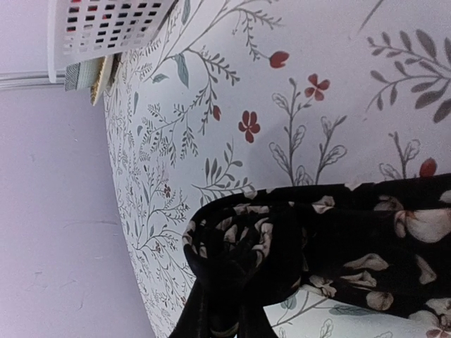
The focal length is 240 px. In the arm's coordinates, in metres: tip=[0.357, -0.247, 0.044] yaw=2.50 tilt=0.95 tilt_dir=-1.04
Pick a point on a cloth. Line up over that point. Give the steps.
Cloth: pixel (368, 246)
Spot straight below the gripper: (284, 257)
Offset right in the image ≈ 0.047 m
Offset up in the image ≈ 0.026 m
Image right, in the arm's axes = (cos(yaw), sin(yaw)) = (cos(2.50), sin(2.50)) = (-0.801, 0.598)
Image up, in the arm's axes = (-sin(yaw), cos(yaw)) = (-0.598, -0.801)
Move = offset right × image right + offset up × image up = 0.047 × (-0.801, 0.598) + 0.026 × (-0.598, -0.801) = (-0.053, 0.007) m
Target = tip + move = (0.357, -0.247) + (-0.053, 0.007) = (0.304, -0.240) m
Length of the move = √((-0.053)² + 0.007²) = 0.053 m
Already lined up (within 0.02 m)? 0.053 ≥ 0.02, so no
